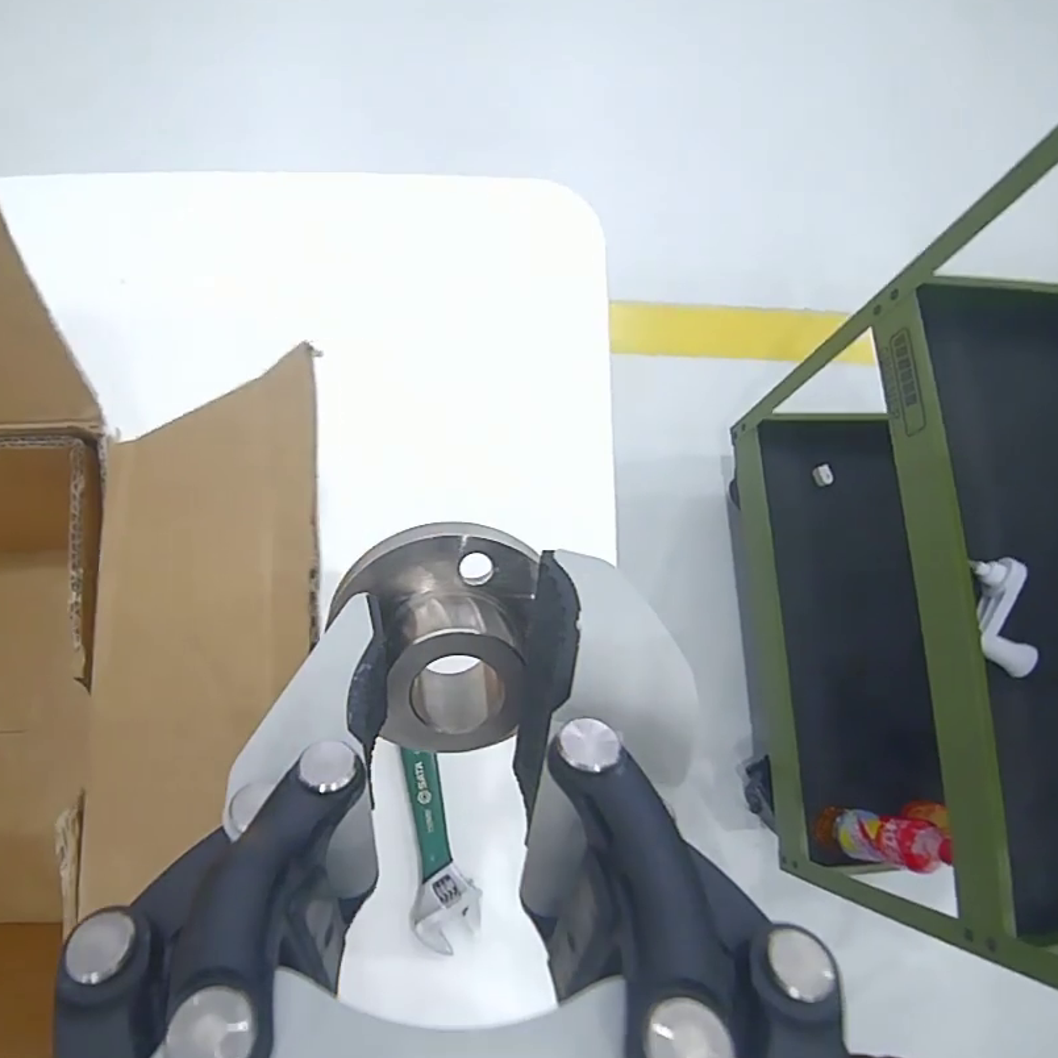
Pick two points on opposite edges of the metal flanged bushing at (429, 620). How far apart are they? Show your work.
Actual span ≈ 4.8 cm
Endpoints: (414, 748), (442, 524)
Apparent span = √((442 - 414)² + (748 - 524)²) = 226 px
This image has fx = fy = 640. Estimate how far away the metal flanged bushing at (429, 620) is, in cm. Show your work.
Distance from the camera = focal length × actual span / apparent span = 640 × 4.8 / 226 = 13.6 cm
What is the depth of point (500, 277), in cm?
42.4
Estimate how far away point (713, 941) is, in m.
0.068
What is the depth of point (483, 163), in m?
1.118
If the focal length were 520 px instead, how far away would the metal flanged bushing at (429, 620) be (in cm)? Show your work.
Distance from the camera = focal length × actual span / apparent span = 520 × 4.8 / 226 = 11.0 cm
